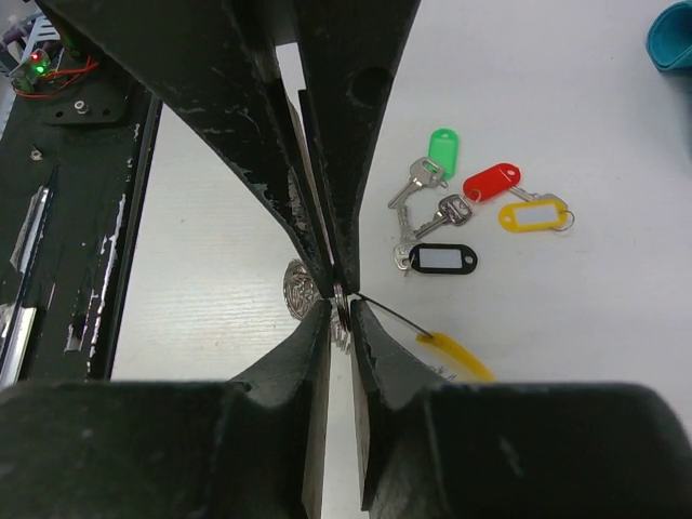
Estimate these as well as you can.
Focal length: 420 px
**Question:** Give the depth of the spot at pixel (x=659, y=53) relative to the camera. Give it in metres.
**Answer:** 0.357 metres, roughly.

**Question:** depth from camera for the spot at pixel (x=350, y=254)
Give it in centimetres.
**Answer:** It's about 11.7 centimetres away.

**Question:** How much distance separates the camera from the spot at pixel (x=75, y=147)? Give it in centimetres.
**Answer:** The camera is 34.4 centimetres from the spot at pixel (x=75, y=147).

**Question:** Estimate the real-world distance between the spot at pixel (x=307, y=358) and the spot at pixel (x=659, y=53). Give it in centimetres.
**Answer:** My estimate is 43.1 centimetres.

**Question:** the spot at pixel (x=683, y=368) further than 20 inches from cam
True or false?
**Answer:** false

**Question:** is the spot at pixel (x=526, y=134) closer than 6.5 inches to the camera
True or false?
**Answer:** false

